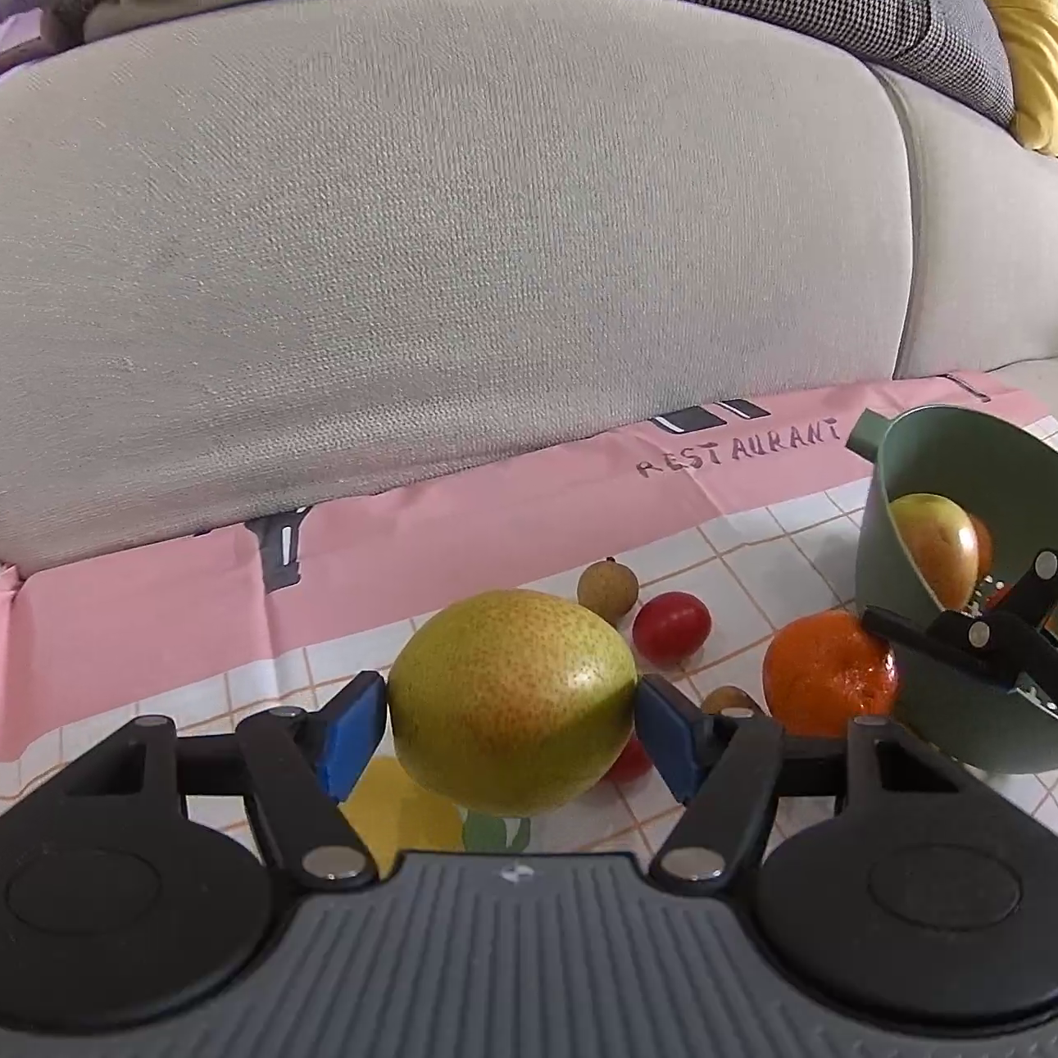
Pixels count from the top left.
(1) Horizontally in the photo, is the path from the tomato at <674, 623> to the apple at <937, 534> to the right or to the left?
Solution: right
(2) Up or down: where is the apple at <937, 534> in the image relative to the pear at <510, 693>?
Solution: up
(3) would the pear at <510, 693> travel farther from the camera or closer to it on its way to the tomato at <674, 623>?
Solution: farther
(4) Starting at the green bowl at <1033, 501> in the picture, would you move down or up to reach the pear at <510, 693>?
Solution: down
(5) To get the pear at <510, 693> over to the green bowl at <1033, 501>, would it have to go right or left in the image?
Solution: right
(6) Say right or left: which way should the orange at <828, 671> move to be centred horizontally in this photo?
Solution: left
